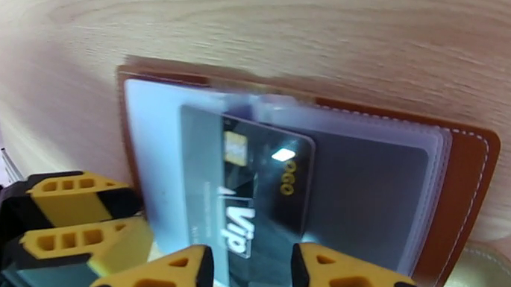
[request] Does the card holder near (x=466, y=173) fall inside a 1 inch radius around the gripper's fingertips? Format: JSON
[reply] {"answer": false}
[request] Tell me whether the credit card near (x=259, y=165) is left or right of the card holder near (x=466, y=173) in the image. Format: JSON
[reply] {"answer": "left"}
[request] Which vertical image direction gets the gripper lined up with the credit card? Format: JSON
[reply] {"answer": "up"}
